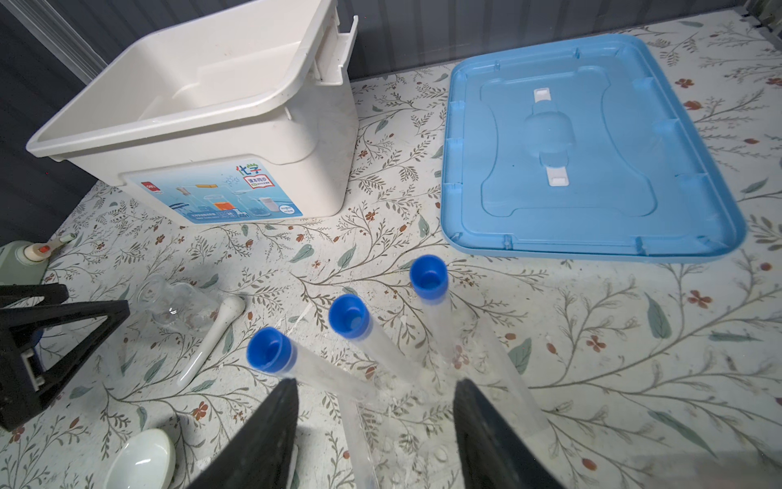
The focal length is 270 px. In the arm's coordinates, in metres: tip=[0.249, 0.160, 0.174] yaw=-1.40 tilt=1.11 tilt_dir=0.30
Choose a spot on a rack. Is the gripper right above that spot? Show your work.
Rack: pixel (513, 377)
Where the gripper would land: (424, 426)
Gap right in the image: about 0.075 m
Gap up in the image: about 0.030 m
Image right, in the arm's axes = (cos(yaw), sin(yaw)) = (cos(-1.40), sin(-1.40)) = (0.170, -0.985)
Image up, in the arm's axes = (-sin(yaw), cos(yaw)) = (0.985, 0.170)
Move = gap right * image right + gap up * image up = 0.075 * (0.170, -0.985) + 0.030 * (0.985, 0.170) = (0.042, -0.069) m
New position = tip + move = (0.249, 0.160) + (0.042, -0.069) = (0.291, 0.091) m
Length of the move = sqrt(0.042^2 + (-0.069)^2) = 0.081 m
Lined up (within 0.02 m)? 0.081 >= 0.02, so no
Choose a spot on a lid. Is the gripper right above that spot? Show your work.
Lid: pixel (583, 148)
Where the gripper would land: (424, 426)
Gap right in the image: about 0.207 m
Gap up in the image: about 0.243 m
Image right, in the arm's axes = (cos(yaw), sin(yaw)) = (cos(-1.40), sin(-1.40)) = (0.170, -0.985)
Image up, in the arm's axes = (-sin(yaw), cos(yaw)) = (0.985, 0.170)
Move = gap right * image right + gap up * image up = 0.207 * (0.170, -0.985) + 0.243 * (0.985, 0.170) = (0.275, -0.163) m
New position = tip + move = (0.249, 0.160) + (0.275, -0.163) = (0.524, -0.003) m
Length of the move = sqrt(0.275^2 + (-0.163)^2) = 0.320 m
Lined up (within 0.02 m)? 0.320 >= 0.02, so no
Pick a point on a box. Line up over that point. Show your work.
Box: pixel (254, 139)
Where the gripper would land: (424, 426)
Gap right in the image: about -0.116 m
Gap up in the image: about 0.200 m
Image right, in the arm's axes = (cos(yaw), sin(yaw)) = (cos(-1.40), sin(-1.40)) = (0.170, -0.985)
Image up, in the arm's axes = (-sin(yaw), cos(yaw)) = (0.985, 0.170)
Move = gap right * image right + gap up * image up = -0.116 * (0.170, -0.985) + 0.200 * (0.985, 0.170) = (0.177, 0.148) m
New position = tip + move = (0.249, 0.160) + (0.177, 0.148) = (0.426, 0.308) m
Length of the move = sqrt(0.177^2 + 0.148^2) = 0.231 m
Lined up before moving (within 0.02 m)? 0.231 >= 0.02, so no
